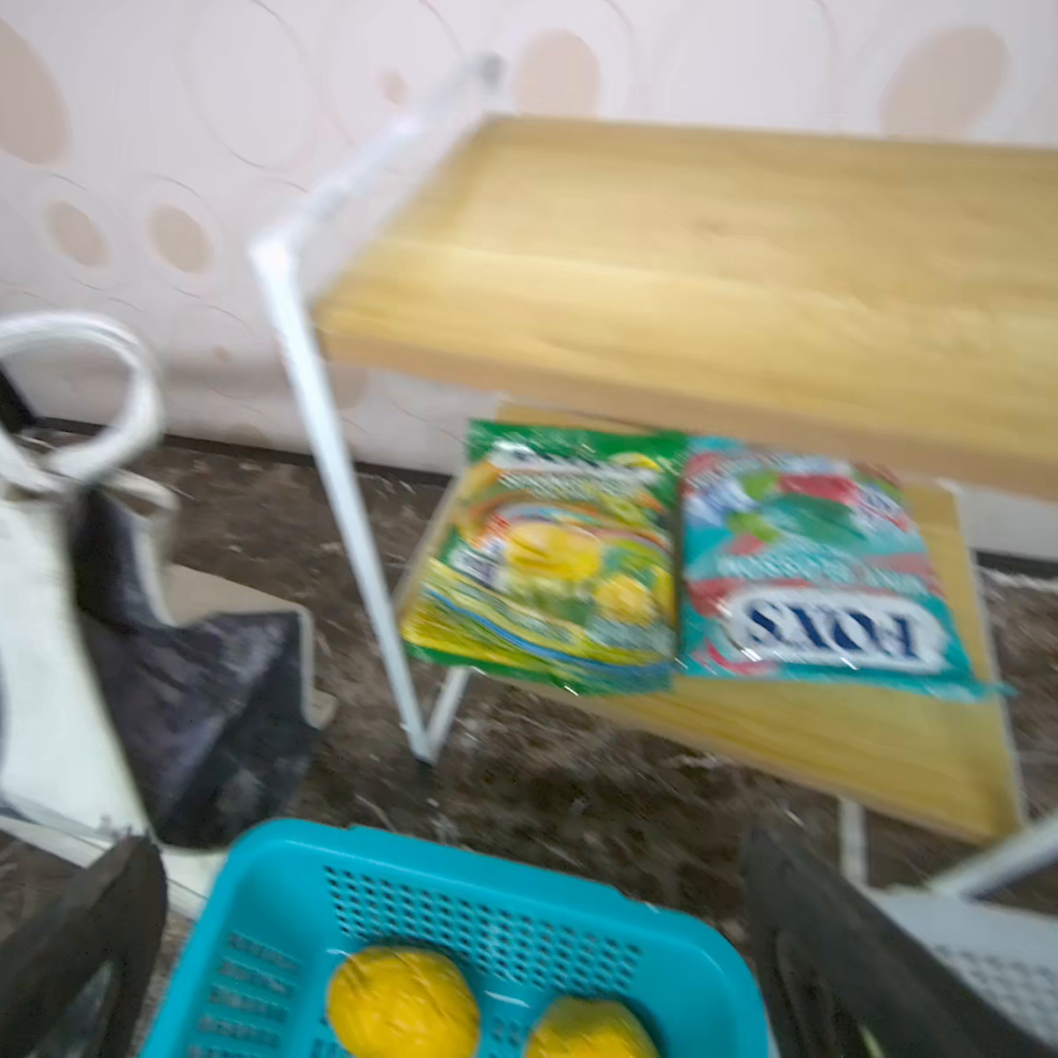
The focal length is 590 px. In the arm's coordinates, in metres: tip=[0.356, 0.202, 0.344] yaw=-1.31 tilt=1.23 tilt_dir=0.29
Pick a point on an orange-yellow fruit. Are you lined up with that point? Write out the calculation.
Orange-yellow fruit: at (398, 1001)
Spot straight below the gripper: (494, 1048)
Error right in the picture ≈ -0.048 m
Error up in the picture ≈ 0.014 m
Picture right, in the arm's axes = (cos(yaw), sin(yaw)) = (cos(-1.31), sin(-1.31)) = (0.258, -0.966)
Picture up, in the arm's axes = (-sin(yaw), cos(yaw)) = (0.966, 0.258)
Move = error right × picture right + error up × picture up = -0.048 × (0.258, -0.966) + 0.014 × (0.966, 0.258) = (0.001, 0.050) m
Goal = tip + move = (0.356, 0.202) + (0.001, 0.050) = (0.357, 0.252) m
Distance to move = √(0.001² + 0.050²) = 0.050 m
Lined up (within 0.02 m)? 0.050 ≥ 0.02, so no
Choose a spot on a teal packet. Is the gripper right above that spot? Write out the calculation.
Teal packet: at (809, 575)
Spot straight below the gripper: (494, 1048)
Error right in the picture ≈ 0.168 m
Error up in the picture ≈ 0.154 m
Picture right, in the arm's axes = (cos(yaw), sin(yaw)) = (cos(-1.31), sin(-1.31)) = (0.258, -0.966)
Picture up, in the arm's axes = (-sin(yaw), cos(yaw)) = (0.966, 0.258)
Move = error right × picture right + error up × picture up = 0.168 × (0.258, -0.966) + 0.154 × (0.966, 0.258) = (0.192, -0.123) m
Goal = tip + move = (0.356, 0.202) + (0.192, -0.123) = (0.548, 0.079) m
Distance to move = √(0.192² + (-0.123)²) = 0.228 m
Lined up (within 0.02 m)? 0.228 ≥ 0.02, so no
